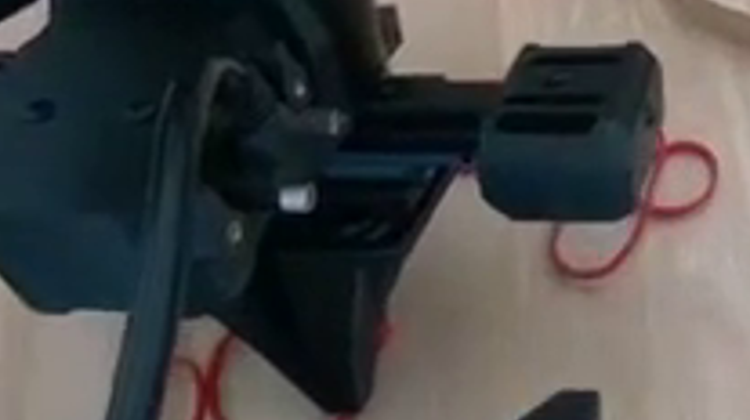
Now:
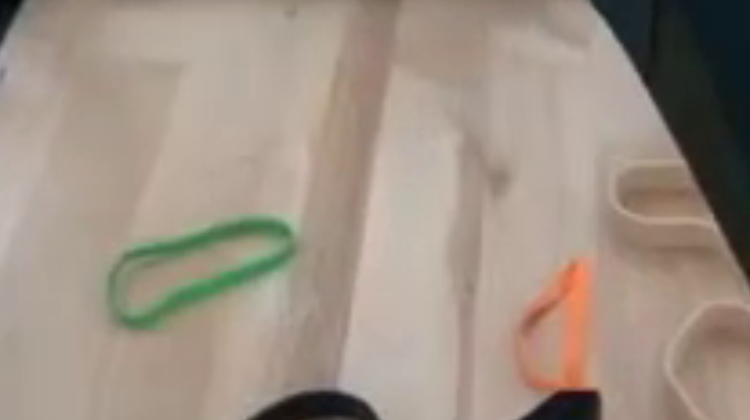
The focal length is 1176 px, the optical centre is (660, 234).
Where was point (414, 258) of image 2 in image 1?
out of view
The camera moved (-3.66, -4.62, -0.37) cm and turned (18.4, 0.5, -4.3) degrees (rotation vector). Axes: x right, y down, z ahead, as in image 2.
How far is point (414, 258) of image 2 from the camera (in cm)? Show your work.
Same point in image 1: out of view, so can't triangulate
Depth ≈ 46.5 cm
